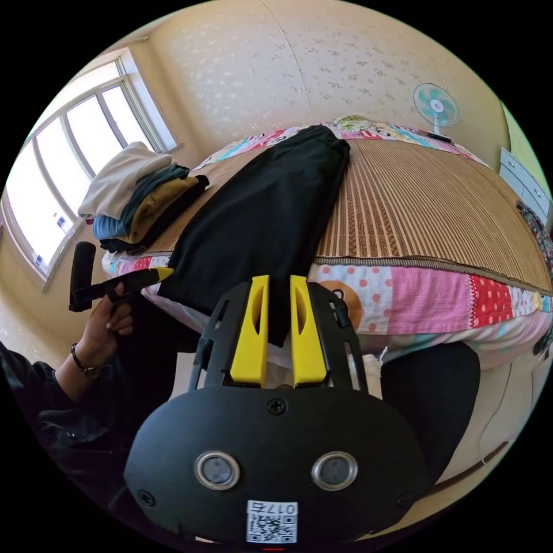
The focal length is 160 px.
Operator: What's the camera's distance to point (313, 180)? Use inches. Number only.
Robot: 9.8
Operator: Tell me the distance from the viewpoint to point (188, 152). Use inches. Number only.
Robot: 46.6
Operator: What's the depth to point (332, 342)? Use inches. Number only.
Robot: 2.8
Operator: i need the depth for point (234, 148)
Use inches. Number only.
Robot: 37.9
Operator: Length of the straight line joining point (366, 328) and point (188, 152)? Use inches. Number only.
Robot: 78.0
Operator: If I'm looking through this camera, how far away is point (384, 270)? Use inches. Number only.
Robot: 5.7
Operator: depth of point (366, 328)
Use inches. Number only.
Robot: 5.5
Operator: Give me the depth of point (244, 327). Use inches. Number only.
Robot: 3.1
